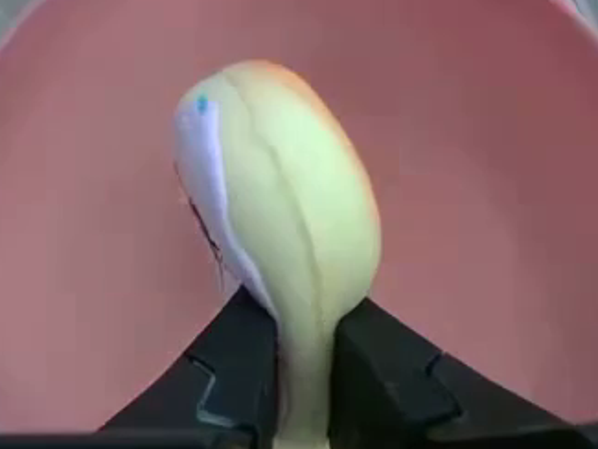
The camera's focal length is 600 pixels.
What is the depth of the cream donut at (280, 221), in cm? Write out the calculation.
Actual size ≈ 2.3 cm
Opposite edges: (237, 280), (379, 234)
Apparent size = √((379 − 237)² + (280 − 234)²) = 149 px
Depth = focal length × actual size / apparent size = 600 × 2.3 / 149 = 9.3 cm
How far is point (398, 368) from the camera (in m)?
0.070
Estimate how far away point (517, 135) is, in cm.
15.3
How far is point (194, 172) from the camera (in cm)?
9.4
